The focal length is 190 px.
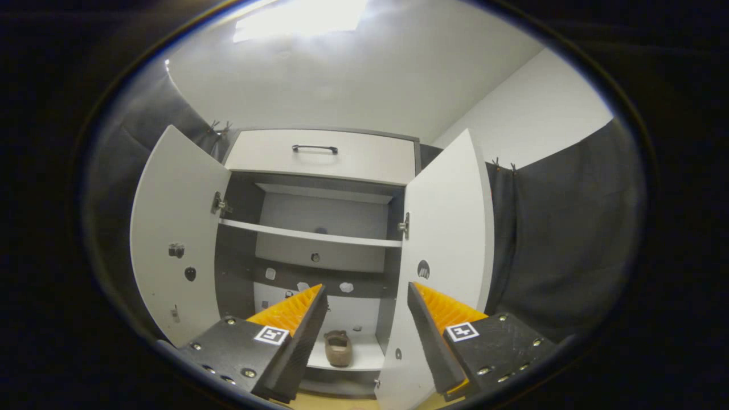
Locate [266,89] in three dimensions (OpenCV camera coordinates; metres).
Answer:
(-1.101, -1.500, 1.388)

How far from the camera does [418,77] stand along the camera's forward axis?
52.53 inches

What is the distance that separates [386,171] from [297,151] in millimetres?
229

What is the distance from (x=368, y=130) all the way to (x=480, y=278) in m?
0.465

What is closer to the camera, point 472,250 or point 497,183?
point 472,250

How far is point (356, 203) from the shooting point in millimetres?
689

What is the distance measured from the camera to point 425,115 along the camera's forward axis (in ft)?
6.232

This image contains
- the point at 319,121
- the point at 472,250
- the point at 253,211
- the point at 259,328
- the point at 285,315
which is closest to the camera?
the point at 259,328

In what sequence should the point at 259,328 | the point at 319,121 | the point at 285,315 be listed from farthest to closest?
the point at 319,121
the point at 285,315
the point at 259,328

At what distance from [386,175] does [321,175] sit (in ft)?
0.499

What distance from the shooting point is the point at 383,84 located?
1494mm

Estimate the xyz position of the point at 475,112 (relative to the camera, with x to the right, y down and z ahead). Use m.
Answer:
(1.227, -1.220, 1.512)

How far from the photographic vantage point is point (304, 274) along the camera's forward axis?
1.973ft

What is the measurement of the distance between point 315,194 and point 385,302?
479 millimetres

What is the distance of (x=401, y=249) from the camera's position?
0.428 meters

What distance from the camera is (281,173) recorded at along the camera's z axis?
0.402 m

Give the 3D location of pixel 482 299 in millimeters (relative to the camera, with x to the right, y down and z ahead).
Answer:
(117, 103, 136)

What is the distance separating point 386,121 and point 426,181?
2.162 meters

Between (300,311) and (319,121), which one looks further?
(319,121)

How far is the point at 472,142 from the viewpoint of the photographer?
0.611 feet

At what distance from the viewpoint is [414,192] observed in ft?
1.267

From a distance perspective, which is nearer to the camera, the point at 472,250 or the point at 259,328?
the point at 259,328

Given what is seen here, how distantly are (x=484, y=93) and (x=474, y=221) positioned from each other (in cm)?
219.4
